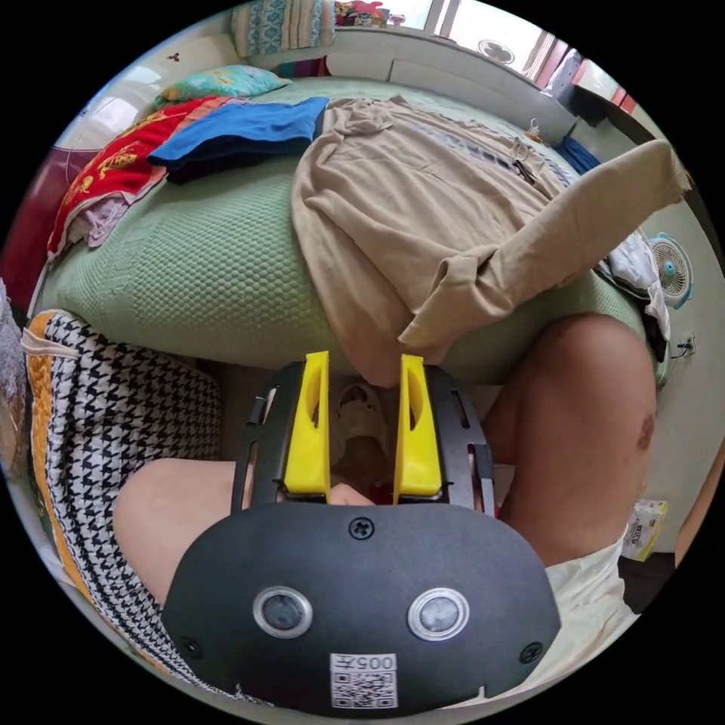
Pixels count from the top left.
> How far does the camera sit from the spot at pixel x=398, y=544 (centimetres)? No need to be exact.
4cm.
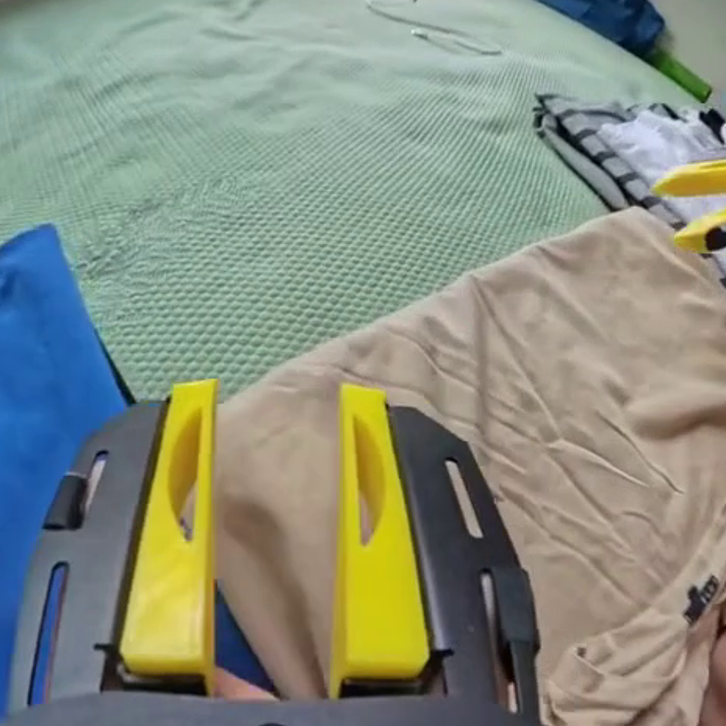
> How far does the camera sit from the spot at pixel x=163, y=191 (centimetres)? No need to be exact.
43cm.
